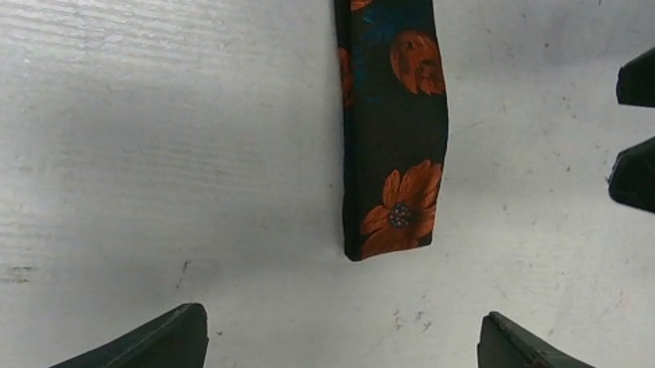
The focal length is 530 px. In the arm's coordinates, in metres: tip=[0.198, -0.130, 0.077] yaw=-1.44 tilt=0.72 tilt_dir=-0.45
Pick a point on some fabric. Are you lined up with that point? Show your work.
Fabric: pixel (392, 78)
Where the gripper would land if lowered vertically: (274, 256)
Offset right in the image ≈ 0.036 m
Offset up in the image ≈ 0.066 m
Image right, in the arm's axes = (cos(yaw), sin(yaw)) = (cos(-1.44), sin(-1.44)) = (0.130, -0.991)
Image up, in the arm's axes = (-sin(yaw), cos(yaw)) = (0.991, 0.130)
Move = offset right × image right + offset up × image up = 0.036 × (0.130, -0.991) + 0.066 × (0.991, 0.130) = (0.070, -0.027) m
Goal = tip + move = (0.198, -0.130) + (0.070, -0.027) = (0.268, -0.157) m
Distance to move = √(0.070² + (-0.027)²) = 0.075 m
Lined up (within 0.02 m)? 0.075 ≥ 0.02, so no
